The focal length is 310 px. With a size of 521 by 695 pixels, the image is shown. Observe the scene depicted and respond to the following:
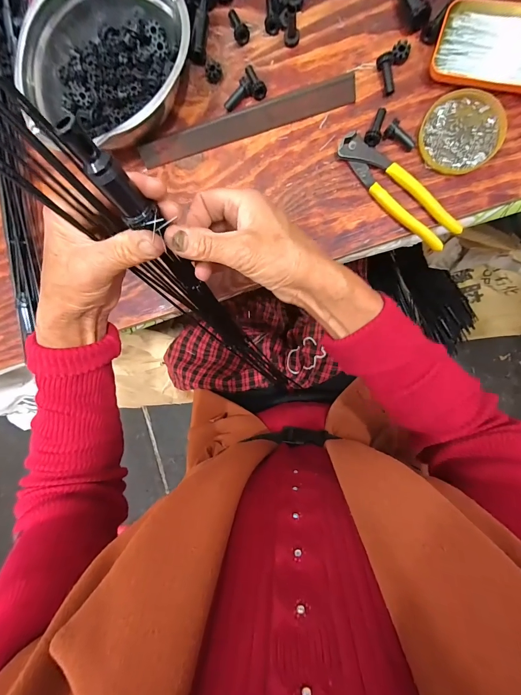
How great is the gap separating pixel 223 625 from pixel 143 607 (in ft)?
0.13

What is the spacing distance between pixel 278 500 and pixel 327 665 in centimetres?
10.3

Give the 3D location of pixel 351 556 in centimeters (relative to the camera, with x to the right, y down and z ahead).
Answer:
(5.3, 12.1, 18.2)

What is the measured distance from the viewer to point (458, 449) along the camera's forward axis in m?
0.26

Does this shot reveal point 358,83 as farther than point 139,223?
Yes

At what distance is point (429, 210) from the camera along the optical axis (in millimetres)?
354

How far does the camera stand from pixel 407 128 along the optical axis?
0.36m

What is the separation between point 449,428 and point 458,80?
374 mm

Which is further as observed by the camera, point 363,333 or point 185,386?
point 185,386

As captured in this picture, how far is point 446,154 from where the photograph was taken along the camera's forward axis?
0.35 metres

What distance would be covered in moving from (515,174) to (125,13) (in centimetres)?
49.4

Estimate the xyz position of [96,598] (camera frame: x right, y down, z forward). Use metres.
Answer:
(-0.083, 0.128, 0.160)

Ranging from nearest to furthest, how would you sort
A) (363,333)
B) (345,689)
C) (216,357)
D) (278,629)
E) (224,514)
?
(345,689)
(278,629)
(224,514)
(363,333)
(216,357)

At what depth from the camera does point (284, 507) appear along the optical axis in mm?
226

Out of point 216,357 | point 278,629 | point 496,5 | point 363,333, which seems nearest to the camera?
point 278,629

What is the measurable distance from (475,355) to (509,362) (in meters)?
0.10

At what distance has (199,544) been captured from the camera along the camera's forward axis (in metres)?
0.18

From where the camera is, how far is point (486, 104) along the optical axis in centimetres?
34.4

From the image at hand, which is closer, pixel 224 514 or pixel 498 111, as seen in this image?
pixel 224 514

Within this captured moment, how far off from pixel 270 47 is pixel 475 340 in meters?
1.02

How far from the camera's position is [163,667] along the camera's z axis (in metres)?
0.13

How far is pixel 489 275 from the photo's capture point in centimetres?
98.4

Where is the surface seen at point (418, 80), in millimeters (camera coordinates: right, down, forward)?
(178, -302, 356)
